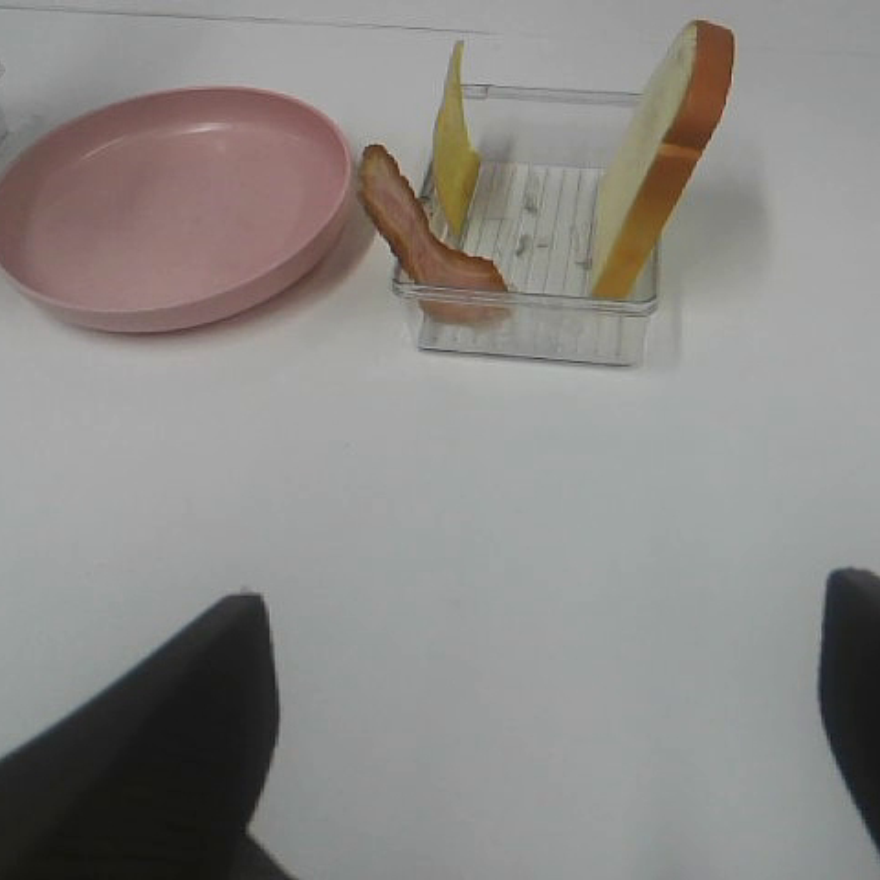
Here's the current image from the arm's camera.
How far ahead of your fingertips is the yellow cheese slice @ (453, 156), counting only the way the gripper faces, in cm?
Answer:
44.8 centimetres forward.
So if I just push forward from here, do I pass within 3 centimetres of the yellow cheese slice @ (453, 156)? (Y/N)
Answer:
N
